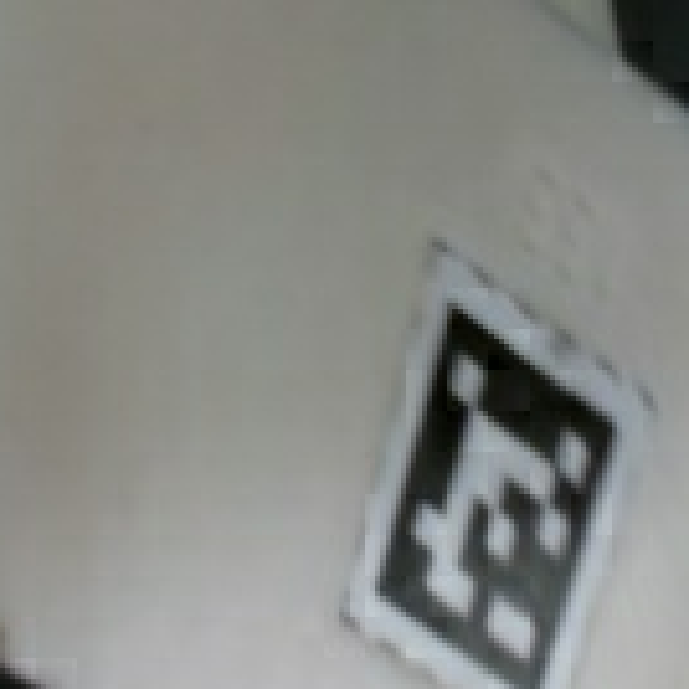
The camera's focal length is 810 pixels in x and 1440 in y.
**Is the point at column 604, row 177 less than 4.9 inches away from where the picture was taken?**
yep

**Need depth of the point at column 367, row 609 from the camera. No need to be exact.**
3 inches, roughly.

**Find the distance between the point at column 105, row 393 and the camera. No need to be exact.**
The camera is 3 inches from the point at column 105, row 393.

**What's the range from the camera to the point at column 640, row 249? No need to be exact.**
Depth: 3 inches.

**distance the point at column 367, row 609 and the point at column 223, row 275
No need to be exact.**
Straight line: 1 inch.

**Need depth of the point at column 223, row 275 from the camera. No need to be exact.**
The point at column 223, row 275 sits about 3 inches away.

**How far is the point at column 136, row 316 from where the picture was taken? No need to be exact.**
Maybe 3 inches.

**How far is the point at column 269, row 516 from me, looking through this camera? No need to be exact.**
The camera is 3 inches from the point at column 269, row 516.

